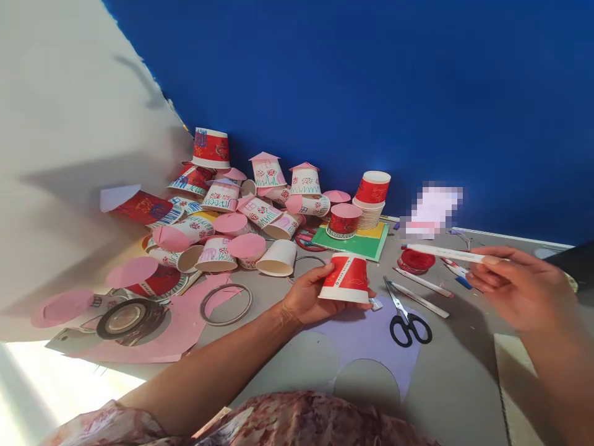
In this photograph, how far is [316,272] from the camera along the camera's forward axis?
28.0cm

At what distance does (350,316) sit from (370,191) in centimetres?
30.2

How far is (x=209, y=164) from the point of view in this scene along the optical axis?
44.0 cm

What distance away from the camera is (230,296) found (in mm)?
379

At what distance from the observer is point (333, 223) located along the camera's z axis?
1.369 feet

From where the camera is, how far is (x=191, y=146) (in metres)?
0.46

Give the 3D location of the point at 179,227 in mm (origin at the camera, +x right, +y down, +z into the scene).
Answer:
(-196, 11, 378)

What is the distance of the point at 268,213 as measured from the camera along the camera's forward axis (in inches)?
16.53

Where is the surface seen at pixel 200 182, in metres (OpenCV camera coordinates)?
(-0.194, -0.112, 0.449)

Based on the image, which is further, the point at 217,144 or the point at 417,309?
the point at 217,144

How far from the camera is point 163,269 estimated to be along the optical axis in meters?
0.37

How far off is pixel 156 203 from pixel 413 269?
493 millimetres

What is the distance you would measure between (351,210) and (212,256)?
281 mm

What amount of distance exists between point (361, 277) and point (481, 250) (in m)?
0.15

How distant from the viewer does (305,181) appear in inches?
15.84

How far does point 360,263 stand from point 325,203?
203 millimetres

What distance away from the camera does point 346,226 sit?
1.327 ft

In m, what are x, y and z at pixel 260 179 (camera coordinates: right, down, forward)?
(-0.071, -0.118, 0.425)

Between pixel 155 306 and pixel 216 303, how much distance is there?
89 mm
